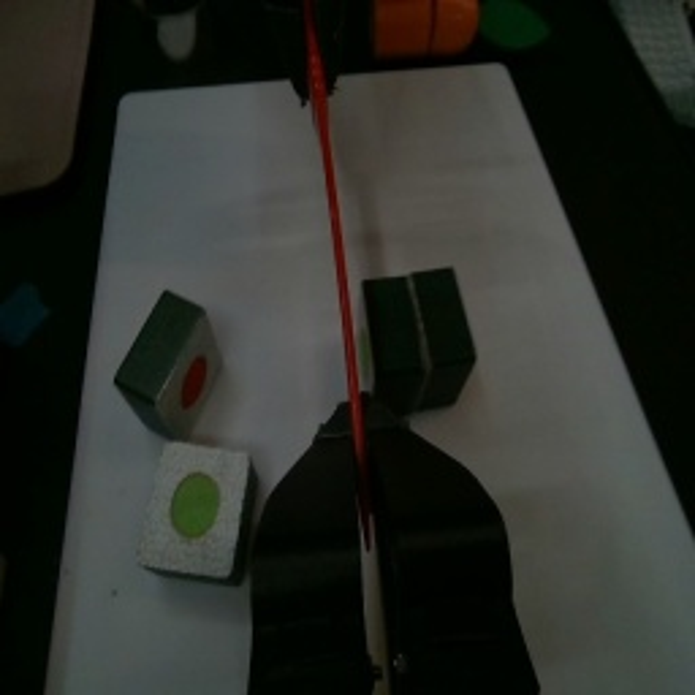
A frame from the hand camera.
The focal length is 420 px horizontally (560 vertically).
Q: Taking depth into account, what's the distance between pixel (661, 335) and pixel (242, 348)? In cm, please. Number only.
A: 23.6
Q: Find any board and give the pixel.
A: (541, 408)
